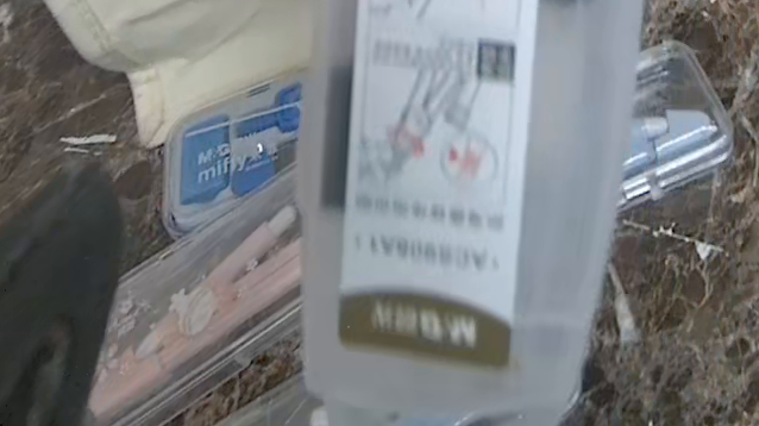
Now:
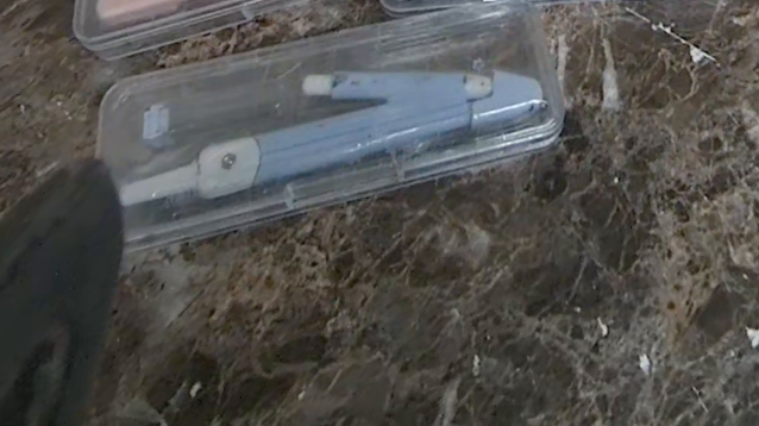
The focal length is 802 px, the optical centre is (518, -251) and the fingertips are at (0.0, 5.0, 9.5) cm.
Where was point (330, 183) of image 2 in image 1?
out of view
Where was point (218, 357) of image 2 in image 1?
out of view
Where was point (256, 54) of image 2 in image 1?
[258, 403]
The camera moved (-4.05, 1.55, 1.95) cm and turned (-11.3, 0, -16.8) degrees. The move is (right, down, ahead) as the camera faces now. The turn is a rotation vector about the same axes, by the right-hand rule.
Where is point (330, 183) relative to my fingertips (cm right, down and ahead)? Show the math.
Same point in image 1: out of view, so can't triangulate
Depth by eye ≈ 23.8 cm
Right of the camera ≈ -5.6 cm
Down from the camera ≈ 12.1 cm
From the fingertips = (right, down, depth) - fingertips = (-5.6, 12.1, 23.8) - (0.0, 5.0, 9.5) = (-5.6, 7.1, 14.3) cm
Between the fingers? no
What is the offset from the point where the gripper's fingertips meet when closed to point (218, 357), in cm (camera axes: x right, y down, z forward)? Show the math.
Same point in image 1: out of view, so can't triangulate
Depth by eye ≈ 21.6 cm
Right of the camera ≈ -8.1 cm
Down from the camera ≈ 15.4 cm
From the fingertips = (right, down, depth) - fingertips = (-8.1, 15.4, 21.6) - (0.0, 5.0, 9.5) = (-8.1, 10.4, 12.1) cm
Between the fingers? no
